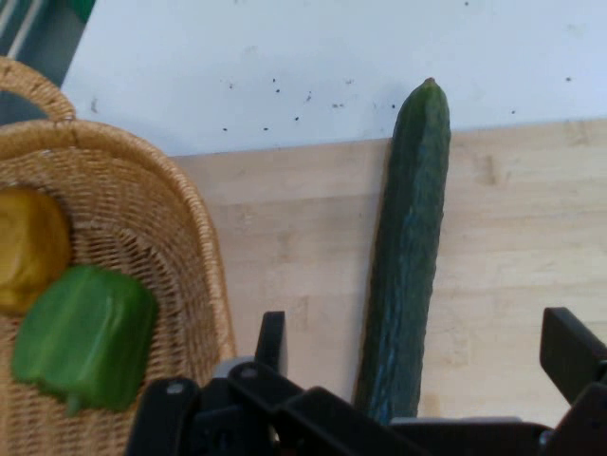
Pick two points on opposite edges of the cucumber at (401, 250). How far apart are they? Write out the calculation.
Real size ≈ 3.8 cm
Endpoints: (374, 247), (436, 255)
Apparent size = √((436 − 374)² + (255 − 247)²) = 63 px
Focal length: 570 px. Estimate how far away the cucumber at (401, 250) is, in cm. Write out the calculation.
Depth = focal length × real size ÷ apparent size = 570 × 3.8 ÷ 63 = 34.4 cm
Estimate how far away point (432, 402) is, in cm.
34.4
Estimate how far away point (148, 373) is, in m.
0.372
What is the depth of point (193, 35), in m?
0.522
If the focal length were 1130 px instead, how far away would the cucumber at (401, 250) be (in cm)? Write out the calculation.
Depth = focal length × real size ÷ apparent size = 1130 × 3.8 ÷ 63 = 68.2 cm
